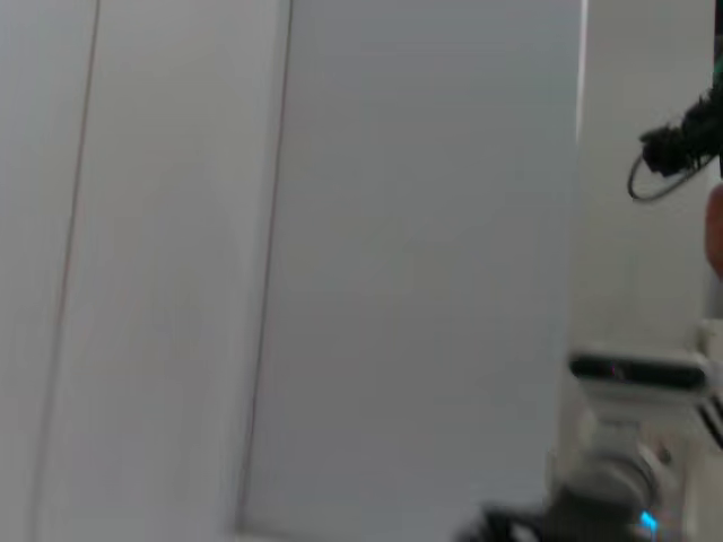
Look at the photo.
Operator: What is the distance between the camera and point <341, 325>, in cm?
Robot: About 88.8 centimetres.
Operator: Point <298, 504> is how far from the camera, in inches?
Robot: It's 34.9 inches away.
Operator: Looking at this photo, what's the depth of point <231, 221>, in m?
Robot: About 0.831 metres.
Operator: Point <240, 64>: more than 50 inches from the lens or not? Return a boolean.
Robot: false
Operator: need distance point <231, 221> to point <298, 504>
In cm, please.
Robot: About 37.2 centimetres, straight-line.
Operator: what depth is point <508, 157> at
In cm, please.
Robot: It's 83.7 centimetres away.
